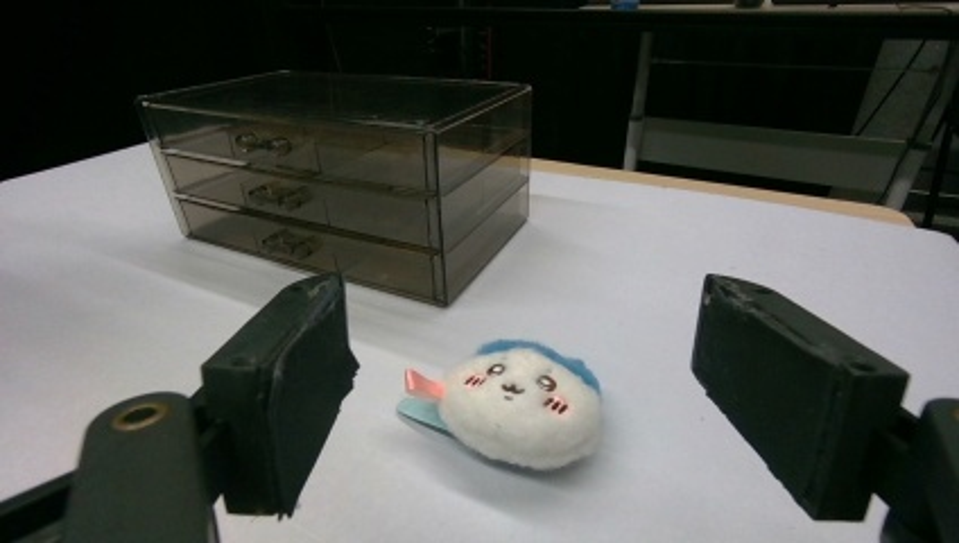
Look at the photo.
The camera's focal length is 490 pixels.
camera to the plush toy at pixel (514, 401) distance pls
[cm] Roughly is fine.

About 18 cm

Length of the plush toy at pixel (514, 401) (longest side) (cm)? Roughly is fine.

About 8 cm

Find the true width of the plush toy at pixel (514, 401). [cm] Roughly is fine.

About 5 cm

